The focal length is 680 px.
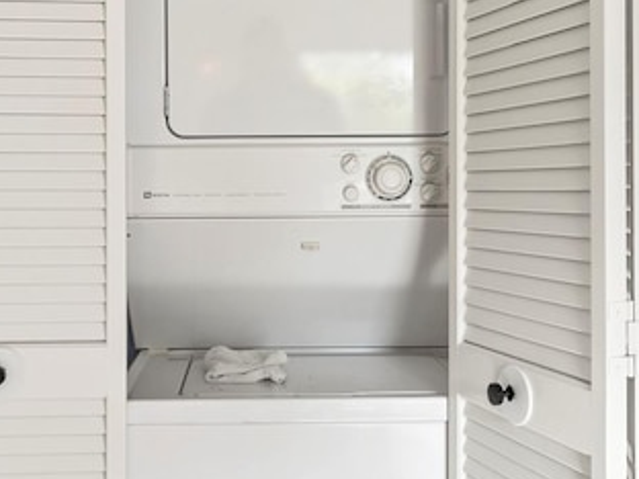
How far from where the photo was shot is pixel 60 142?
1.29 metres

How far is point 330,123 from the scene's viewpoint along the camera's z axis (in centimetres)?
160

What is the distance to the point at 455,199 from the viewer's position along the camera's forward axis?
1397 millimetres

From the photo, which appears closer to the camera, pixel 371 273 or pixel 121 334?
pixel 121 334

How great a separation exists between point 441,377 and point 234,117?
757 millimetres

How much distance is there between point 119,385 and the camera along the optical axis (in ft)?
4.36

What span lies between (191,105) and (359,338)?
28.8 inches

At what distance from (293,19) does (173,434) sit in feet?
3.16

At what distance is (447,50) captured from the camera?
159 cm

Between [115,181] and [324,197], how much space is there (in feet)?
1.70

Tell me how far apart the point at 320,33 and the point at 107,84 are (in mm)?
535

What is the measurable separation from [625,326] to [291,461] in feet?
2.24

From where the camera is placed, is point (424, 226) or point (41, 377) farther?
point (424, 226)

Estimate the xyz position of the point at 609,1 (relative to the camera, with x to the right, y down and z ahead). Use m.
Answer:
(0.43, -0.36, 1.05)

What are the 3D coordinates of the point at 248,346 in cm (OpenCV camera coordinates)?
(-19, 28, 177)

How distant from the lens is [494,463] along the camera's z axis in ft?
4.41

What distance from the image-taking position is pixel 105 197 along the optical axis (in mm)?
1307

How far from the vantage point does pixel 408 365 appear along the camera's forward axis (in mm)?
1669

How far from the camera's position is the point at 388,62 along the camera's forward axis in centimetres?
160

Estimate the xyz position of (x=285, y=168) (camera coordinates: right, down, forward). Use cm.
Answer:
(-8, -17, 160)

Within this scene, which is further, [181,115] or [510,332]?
[181,115]
